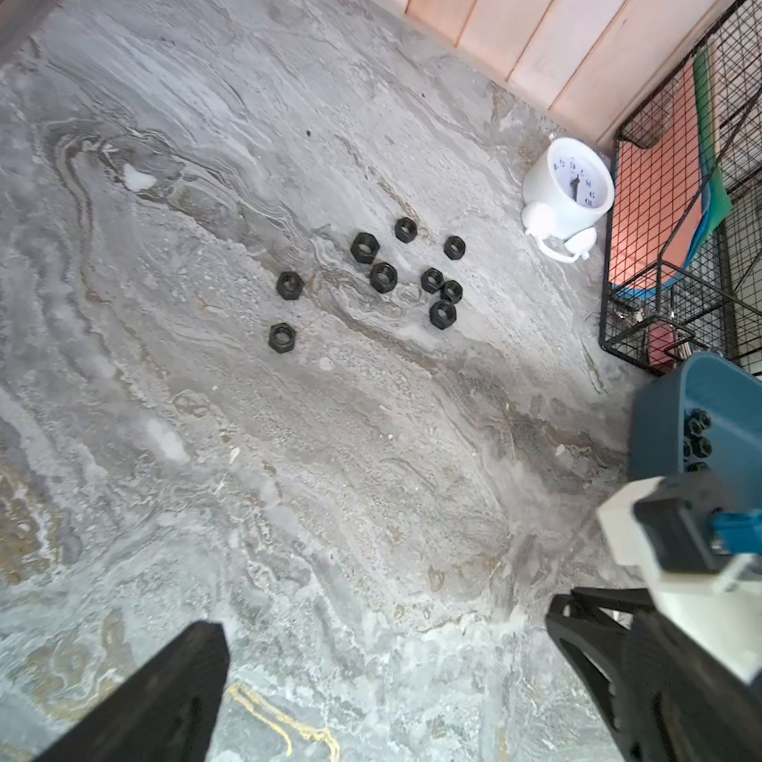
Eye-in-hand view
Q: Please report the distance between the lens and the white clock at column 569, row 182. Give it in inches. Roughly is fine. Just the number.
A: 17
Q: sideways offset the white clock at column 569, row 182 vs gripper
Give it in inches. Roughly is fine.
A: right 6
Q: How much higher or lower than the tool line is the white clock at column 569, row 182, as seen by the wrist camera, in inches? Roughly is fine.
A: up 3
